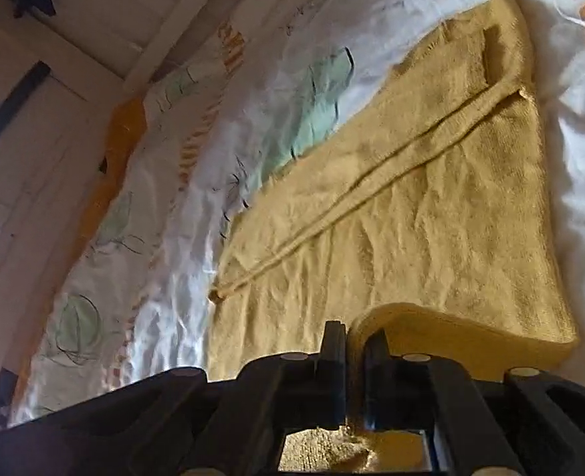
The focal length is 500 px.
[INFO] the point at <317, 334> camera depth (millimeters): 336
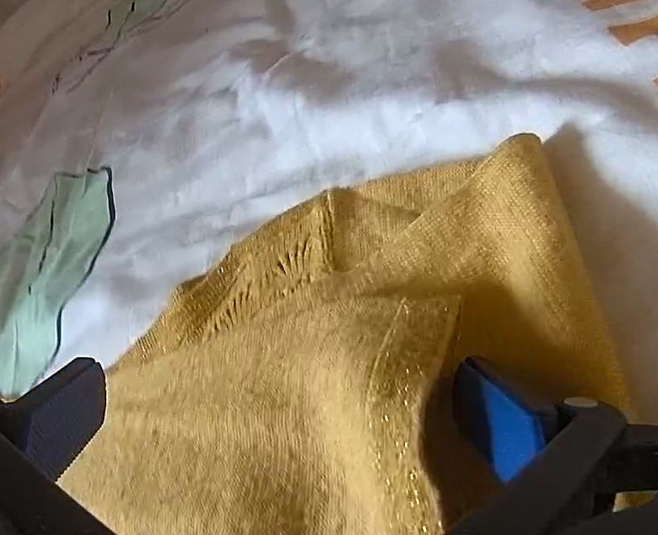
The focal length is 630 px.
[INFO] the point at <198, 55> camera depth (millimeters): 426
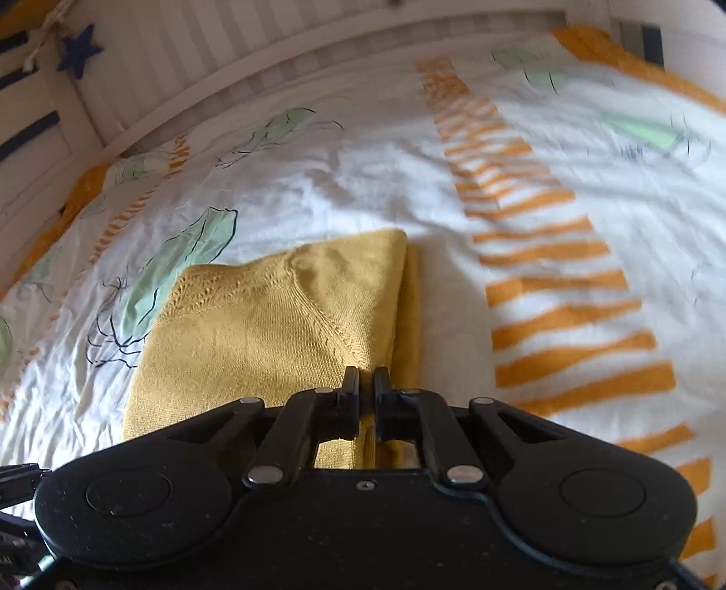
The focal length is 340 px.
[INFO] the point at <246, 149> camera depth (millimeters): 686
